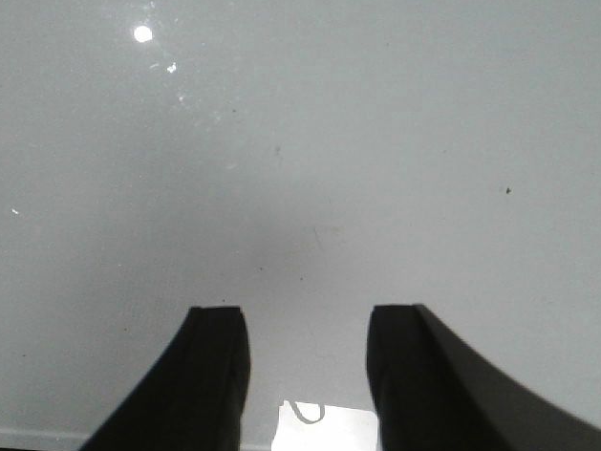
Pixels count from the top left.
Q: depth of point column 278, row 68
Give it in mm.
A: 307 millimeters
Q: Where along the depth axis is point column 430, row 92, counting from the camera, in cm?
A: 31.5 centimeters
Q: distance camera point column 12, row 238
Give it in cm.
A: 27.3 centimeters
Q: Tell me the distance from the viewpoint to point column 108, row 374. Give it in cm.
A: 26.5 centimeters
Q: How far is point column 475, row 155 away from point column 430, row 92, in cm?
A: 5.1 centimeters
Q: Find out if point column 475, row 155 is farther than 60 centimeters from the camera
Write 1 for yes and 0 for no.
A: 0
